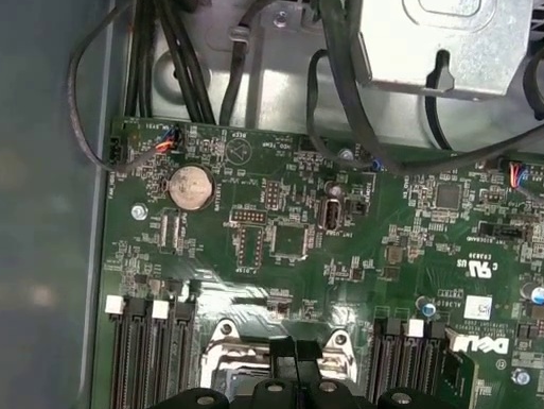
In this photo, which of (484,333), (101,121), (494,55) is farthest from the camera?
(484,333)

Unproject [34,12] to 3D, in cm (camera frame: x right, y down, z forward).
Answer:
(-7.3, -5.9, 12.7)

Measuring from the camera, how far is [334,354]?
20.4cm

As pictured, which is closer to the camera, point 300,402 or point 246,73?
point 300,402

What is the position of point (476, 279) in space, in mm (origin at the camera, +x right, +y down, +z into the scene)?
(101, 37, 208)

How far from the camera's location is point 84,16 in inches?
6.30

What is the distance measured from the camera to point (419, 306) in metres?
0.21

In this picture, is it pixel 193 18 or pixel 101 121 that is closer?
pixel 101 121

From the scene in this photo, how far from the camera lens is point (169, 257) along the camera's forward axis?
0.20 m

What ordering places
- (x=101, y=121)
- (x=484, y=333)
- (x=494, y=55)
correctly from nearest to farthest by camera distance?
(x=494, y=55)
(x=101, y=121)
(x=484, y=333)

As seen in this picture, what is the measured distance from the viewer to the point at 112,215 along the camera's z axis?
200 mm

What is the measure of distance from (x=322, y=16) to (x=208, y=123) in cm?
9.6

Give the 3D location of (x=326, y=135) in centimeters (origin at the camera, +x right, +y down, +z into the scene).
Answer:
(2.7, -3.5, 21.0)

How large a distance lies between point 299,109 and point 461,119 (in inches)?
3.30

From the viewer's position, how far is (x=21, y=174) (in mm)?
130

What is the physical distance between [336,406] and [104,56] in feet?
0.55

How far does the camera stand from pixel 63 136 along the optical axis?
0.15 meters

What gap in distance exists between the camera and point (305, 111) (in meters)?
0.21

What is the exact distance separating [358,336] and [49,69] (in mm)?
176

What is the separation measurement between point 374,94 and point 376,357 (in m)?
0.13

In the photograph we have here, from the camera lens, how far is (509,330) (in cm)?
21.0

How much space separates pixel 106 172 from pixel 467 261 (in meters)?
0.18
